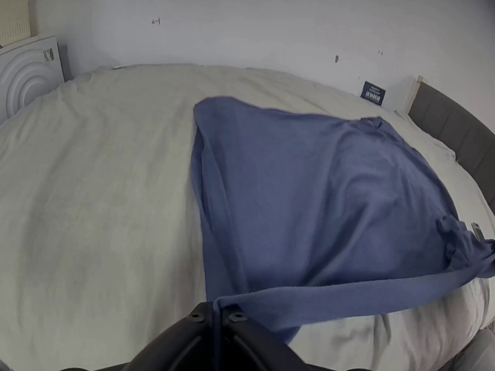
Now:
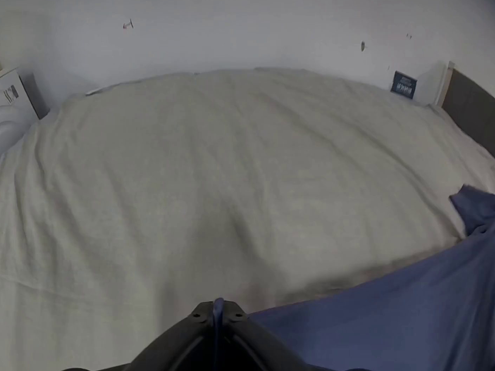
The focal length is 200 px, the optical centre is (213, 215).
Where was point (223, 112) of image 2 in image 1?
[216, 82]
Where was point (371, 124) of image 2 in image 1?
[318, 99]
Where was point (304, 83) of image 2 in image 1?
[278, 78]
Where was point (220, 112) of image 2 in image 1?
[214, 82]
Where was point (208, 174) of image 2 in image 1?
[203, 98]
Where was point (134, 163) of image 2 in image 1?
[160, 94]
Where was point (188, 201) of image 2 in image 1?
[191, 104]
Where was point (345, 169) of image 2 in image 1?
[282, 106]
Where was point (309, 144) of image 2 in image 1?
[264, 97]
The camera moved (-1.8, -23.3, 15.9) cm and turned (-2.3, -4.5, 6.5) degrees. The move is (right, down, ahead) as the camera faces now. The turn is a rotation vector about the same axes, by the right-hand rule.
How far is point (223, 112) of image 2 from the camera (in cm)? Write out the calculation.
In image 1: (216, 82)
Lens distortion: too large to triangulate
Depth ~ 35.4 cm
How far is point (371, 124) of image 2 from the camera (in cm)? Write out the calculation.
In image 1: (318, 99)
Lens distortion: too large to triangulate
Depth ~ 32.5 cm
